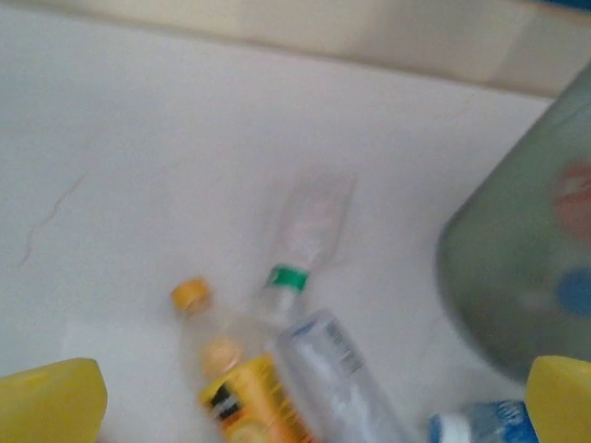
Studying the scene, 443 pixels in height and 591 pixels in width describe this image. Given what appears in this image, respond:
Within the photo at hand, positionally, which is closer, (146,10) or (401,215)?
(401,215)

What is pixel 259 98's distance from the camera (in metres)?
0.496

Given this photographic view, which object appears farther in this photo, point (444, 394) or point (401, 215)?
point (401, 215)

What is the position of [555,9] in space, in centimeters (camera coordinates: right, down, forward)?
(30.3, -24.8, 48.1)

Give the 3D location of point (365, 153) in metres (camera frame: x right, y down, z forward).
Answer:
(0.081, -0.078, 0.488)

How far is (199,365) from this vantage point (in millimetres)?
328

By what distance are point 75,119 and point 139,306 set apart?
0.696 feet

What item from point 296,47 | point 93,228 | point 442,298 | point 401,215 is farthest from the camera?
point 296,47

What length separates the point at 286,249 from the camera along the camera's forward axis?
1.208 ft

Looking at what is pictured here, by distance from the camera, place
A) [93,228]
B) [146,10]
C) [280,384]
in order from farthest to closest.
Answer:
[146,10]
[93,228]
[280,384]

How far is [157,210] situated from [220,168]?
7.9 cm

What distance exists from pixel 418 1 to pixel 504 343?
1.245 feet

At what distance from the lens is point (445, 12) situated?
490 millimetres

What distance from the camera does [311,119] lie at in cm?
49.7

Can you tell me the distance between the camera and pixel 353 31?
51.8cm

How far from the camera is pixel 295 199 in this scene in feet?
1.288

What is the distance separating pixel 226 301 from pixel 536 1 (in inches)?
18.78

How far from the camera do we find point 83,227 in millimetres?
389

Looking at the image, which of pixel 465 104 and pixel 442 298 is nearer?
pixel 442 298

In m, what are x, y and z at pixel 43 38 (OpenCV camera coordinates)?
(-0.281, -0.204, 0.478)

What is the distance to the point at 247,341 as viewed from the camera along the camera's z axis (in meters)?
0.328

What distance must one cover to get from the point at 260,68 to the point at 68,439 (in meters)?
0.492

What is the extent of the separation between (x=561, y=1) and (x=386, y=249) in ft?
1.156
